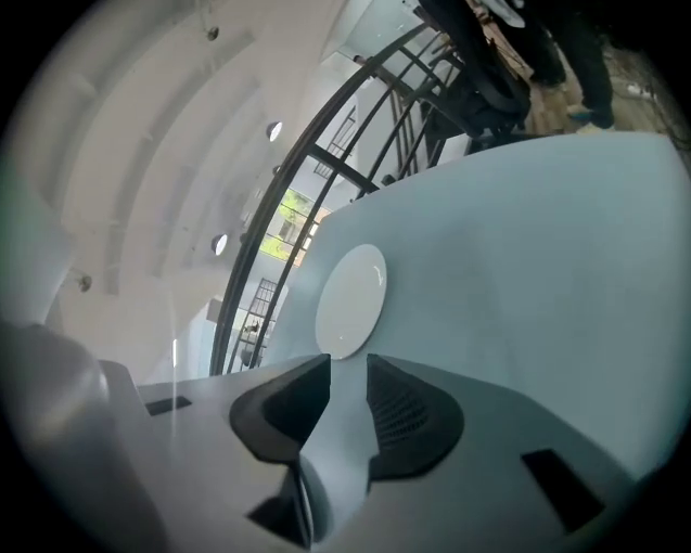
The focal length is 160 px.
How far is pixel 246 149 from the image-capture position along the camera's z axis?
409.3cm

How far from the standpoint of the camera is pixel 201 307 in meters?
3.60

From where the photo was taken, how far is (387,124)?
220.0 centimetres

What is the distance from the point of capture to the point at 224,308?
2.270 ft

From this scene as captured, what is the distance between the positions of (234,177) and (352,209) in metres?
6.35

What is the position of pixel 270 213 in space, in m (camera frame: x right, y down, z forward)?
(-0.341, -0.288, 0.681)

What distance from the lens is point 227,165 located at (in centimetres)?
377.6

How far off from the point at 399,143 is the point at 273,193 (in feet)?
9.14

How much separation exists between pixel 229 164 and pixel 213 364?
227.59 inches

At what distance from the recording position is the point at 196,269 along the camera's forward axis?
4.63 meters

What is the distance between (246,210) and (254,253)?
693.7 cm

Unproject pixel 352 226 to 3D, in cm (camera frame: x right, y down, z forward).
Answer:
(1.4, -10.8, 34.2)

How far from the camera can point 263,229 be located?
0.69 metres

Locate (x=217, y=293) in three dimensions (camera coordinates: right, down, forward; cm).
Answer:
(-435.3, 57.9, 476.2)

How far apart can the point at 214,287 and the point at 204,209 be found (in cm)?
274.7

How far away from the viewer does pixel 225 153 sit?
3380 mm

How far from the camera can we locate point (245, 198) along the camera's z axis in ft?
18.46

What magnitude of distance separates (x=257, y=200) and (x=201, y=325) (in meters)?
5.42
